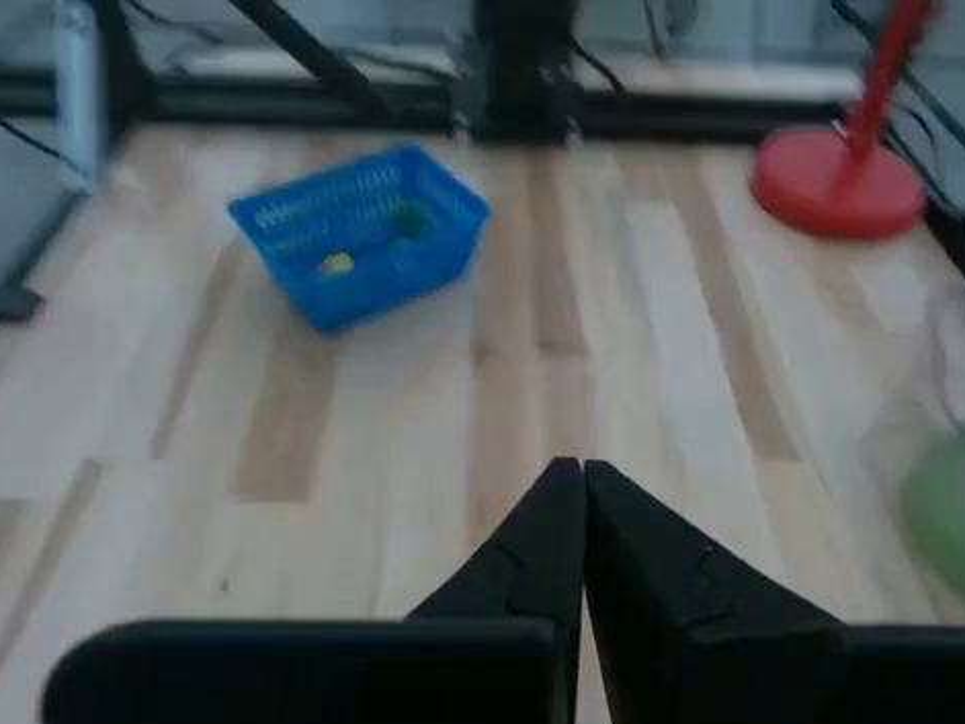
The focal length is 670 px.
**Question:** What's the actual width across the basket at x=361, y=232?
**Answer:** 15.3 cm.

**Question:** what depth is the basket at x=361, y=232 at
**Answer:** 52.6 cm.

